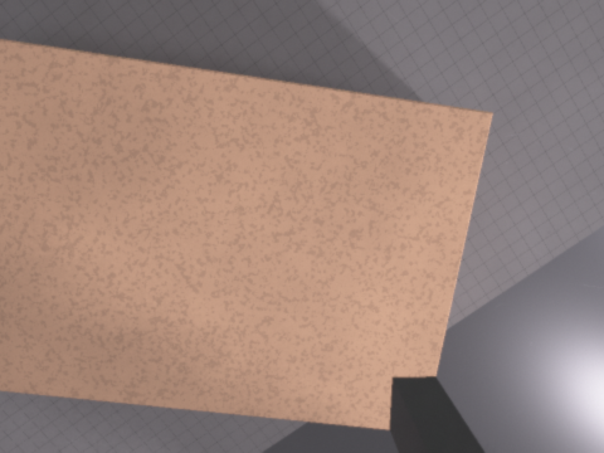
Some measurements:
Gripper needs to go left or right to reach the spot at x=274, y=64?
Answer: right
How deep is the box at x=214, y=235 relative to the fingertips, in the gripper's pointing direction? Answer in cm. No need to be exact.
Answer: About 12 centimeters, forward only.
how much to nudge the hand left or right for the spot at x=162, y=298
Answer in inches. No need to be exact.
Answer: I'd say 1 inch to the left.
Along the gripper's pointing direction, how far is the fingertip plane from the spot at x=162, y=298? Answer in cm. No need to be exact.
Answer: 11 centimeters in the pointing direction.
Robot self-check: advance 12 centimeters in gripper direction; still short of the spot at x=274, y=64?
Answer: yes
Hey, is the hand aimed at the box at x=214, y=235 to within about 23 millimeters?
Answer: yes
